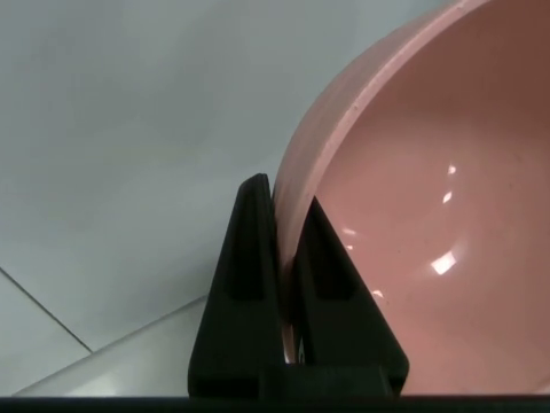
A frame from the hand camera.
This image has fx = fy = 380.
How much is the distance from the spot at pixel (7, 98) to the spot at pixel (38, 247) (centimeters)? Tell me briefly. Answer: distance from the spot at pixel (7, 98) to the spot at pixel (38, 247) is roughly 13.0 centimeters
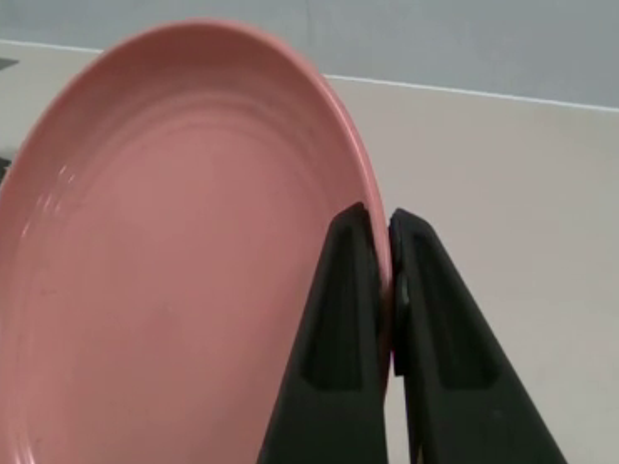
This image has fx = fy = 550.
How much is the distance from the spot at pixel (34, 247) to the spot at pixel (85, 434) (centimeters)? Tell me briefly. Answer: distance from the spot at pixel (34, 247) to the spot at pixel (85, 434) is roughly 6.5 centimeters
